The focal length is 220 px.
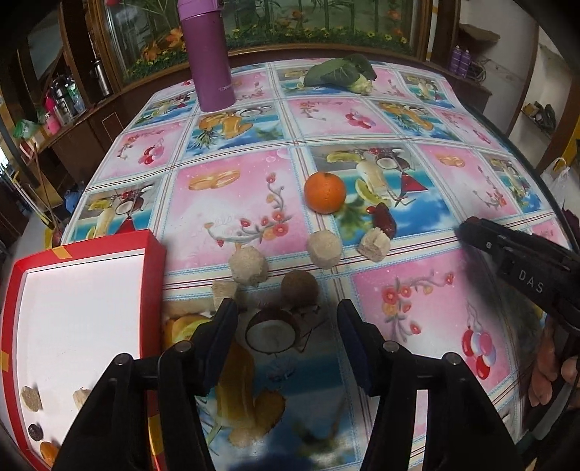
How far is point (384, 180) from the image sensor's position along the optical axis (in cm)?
19.6

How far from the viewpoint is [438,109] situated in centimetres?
31.6

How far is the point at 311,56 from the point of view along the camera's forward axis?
84.2cm

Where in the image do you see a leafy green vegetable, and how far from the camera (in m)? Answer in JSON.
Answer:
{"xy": [340, 72], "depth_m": 0.303}

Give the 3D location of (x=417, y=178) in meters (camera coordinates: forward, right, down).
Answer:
(0.199, 0.137, -0.071)

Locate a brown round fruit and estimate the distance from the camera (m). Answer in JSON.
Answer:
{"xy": [300, 288], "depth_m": 0.131}

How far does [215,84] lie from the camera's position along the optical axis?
268 millimetres

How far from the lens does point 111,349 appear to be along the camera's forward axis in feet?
0.376

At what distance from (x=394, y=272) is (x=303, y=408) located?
0.110 meters

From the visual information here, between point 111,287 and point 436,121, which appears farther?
point 436,121

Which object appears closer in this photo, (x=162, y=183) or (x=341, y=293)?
(x=341, y=293)

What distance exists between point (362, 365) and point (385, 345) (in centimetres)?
1.1

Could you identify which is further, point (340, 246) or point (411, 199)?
point (411, 199)

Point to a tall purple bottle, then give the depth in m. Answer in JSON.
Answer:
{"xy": [210, 61], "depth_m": 0.233}

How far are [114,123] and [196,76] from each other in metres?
1.166

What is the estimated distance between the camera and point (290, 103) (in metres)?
0.297

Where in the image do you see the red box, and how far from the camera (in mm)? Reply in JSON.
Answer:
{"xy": [152, 275], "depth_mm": 135}

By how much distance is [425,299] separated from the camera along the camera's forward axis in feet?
0.441

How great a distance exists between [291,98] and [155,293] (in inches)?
13.54

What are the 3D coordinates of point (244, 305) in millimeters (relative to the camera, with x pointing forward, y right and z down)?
(142, -29, 39)

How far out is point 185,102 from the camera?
13.55 inches
